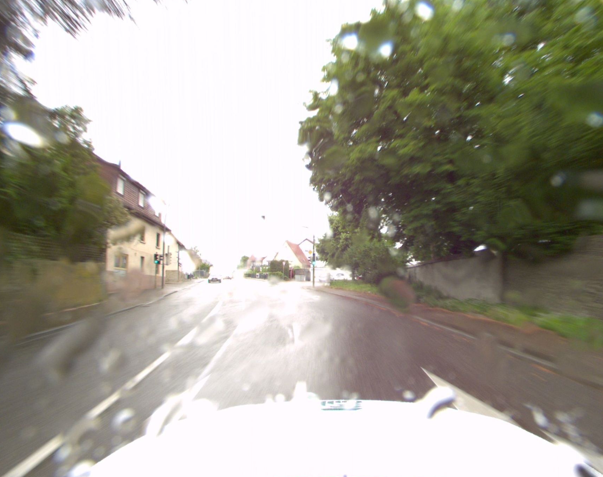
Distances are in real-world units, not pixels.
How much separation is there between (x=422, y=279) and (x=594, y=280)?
1488cm

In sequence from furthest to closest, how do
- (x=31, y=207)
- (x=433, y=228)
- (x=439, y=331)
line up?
(x=433, y=228)
(x=31, y=207)
(x=439, y=331)

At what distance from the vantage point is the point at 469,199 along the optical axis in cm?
1019

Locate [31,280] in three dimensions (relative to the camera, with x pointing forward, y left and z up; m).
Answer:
(12.61, 9.30, -1.50)

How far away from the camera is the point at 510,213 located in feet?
28.1

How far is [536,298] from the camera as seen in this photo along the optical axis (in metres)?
9.53

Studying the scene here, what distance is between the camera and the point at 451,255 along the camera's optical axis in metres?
16.5

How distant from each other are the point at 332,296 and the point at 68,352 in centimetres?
1486

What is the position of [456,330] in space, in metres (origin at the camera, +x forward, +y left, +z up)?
(7.77, -3.77, -2.18)

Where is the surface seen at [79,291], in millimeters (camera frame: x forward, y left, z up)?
(15908, 9766, -2408)

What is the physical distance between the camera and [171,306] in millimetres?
15871

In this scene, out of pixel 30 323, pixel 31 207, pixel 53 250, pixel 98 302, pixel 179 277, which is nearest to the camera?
pixel 30 323

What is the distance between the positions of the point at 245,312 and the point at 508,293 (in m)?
9.60

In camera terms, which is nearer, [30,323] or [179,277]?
[30,323]

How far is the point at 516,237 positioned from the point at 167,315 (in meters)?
11.5

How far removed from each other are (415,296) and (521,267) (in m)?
5.35

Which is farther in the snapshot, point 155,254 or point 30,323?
point 155,254

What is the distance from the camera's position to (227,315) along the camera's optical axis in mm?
12349

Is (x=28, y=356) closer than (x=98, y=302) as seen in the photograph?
Yes

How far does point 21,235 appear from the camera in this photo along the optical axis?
484 inches

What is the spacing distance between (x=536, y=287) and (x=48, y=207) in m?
16.4

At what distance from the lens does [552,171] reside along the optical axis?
8246mm

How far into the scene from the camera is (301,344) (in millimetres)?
6954
